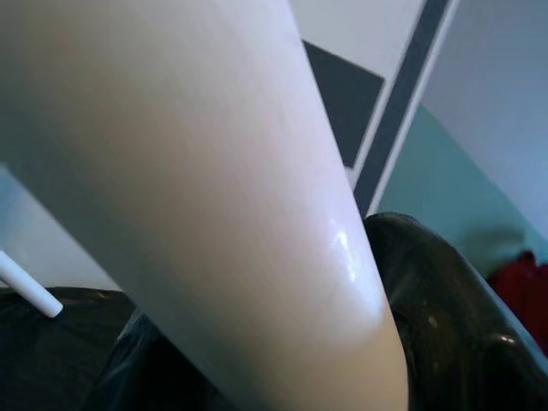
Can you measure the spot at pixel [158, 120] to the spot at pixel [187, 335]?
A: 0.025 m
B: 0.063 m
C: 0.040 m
C
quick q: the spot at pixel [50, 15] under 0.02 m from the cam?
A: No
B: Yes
A
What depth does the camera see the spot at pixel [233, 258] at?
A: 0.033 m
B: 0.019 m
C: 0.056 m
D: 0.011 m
C
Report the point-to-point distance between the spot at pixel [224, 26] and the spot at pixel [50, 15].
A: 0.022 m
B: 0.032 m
A
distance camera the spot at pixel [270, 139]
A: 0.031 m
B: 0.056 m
B
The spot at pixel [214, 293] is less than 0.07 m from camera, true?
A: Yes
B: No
A
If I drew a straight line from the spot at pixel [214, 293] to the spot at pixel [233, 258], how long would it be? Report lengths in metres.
0.007 m
